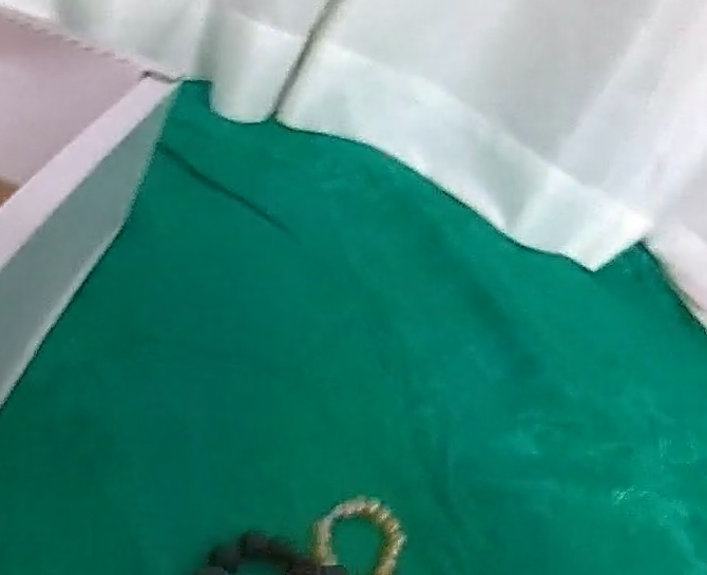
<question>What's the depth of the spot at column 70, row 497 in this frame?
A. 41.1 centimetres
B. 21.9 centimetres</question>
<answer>B.</answer>
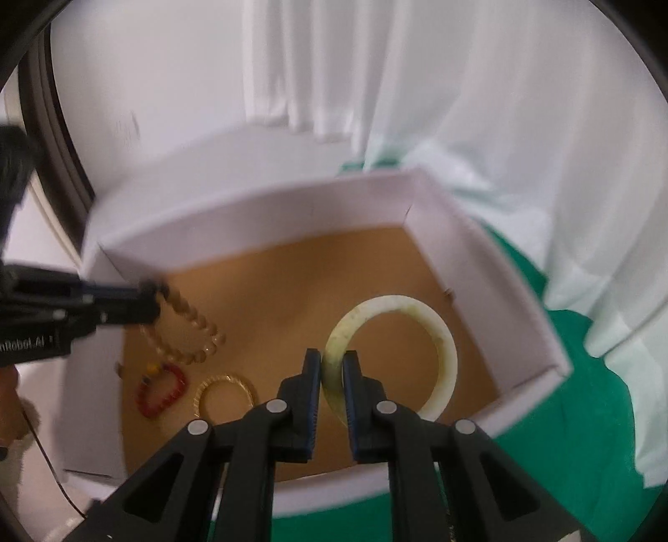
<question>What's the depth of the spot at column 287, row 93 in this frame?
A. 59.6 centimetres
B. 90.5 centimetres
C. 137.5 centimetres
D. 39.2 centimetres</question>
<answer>A.</answer>
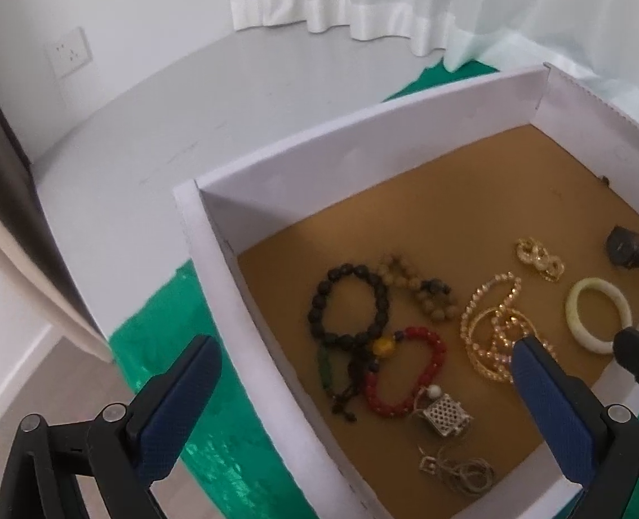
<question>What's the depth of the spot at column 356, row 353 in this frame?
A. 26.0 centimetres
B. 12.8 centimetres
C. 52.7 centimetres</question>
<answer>A.</answer>
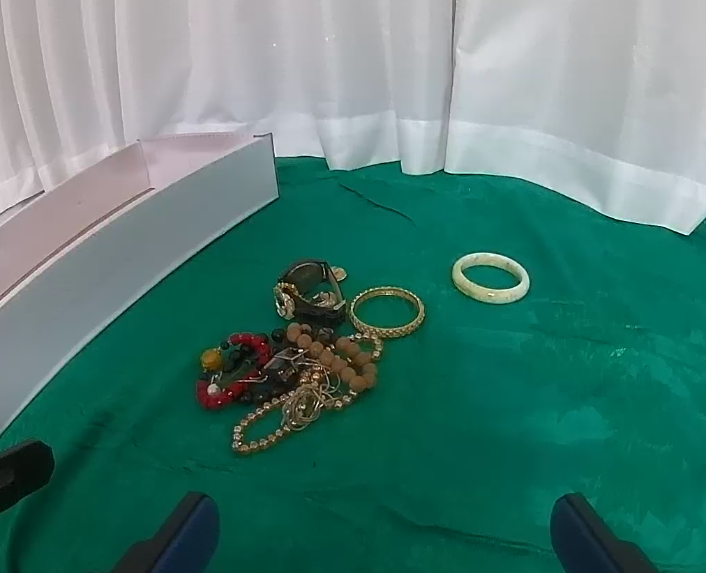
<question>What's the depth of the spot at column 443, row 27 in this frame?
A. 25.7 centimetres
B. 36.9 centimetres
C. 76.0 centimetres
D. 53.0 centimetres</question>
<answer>D.</answer>
